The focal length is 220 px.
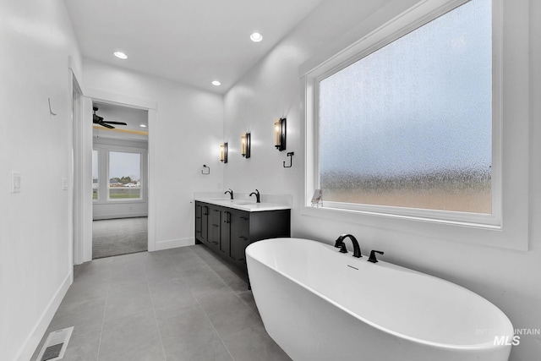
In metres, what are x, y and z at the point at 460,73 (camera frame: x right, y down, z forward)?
(1.21, -0.68, 1.42)

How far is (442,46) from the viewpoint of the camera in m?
1.51

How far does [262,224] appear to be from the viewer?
2.47 m

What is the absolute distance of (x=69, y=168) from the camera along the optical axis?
247cm

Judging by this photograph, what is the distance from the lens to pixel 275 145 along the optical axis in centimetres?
281

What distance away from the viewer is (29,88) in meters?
1.47

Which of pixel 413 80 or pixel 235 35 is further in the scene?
pixel 235 35

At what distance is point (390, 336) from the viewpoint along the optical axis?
814mm

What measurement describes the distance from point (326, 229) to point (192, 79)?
3.44 metres

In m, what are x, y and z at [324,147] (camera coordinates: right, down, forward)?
(0.58, -0.36, 2.41)

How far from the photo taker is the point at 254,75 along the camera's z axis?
11.3ft

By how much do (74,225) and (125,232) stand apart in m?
2.29

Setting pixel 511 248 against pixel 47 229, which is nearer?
pixel 511 248

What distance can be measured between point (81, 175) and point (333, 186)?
3398 mm

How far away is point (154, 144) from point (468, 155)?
13.0ft

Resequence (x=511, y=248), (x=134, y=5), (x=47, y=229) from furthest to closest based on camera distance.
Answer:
1. (x=134, y=5)
2. (x=47, y=229)
3. (x=511, y=248)

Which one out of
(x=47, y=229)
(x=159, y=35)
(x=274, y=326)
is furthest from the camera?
(x=159, y=35)

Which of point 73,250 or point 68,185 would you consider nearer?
point 68,185

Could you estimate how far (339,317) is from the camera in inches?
39.0

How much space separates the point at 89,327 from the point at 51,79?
2.07 m

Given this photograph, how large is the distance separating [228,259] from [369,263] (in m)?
1.85

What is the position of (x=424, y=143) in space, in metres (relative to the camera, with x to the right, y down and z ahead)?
(1.10, -0.27, 1.60)

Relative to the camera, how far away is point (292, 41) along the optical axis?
2.66 metres
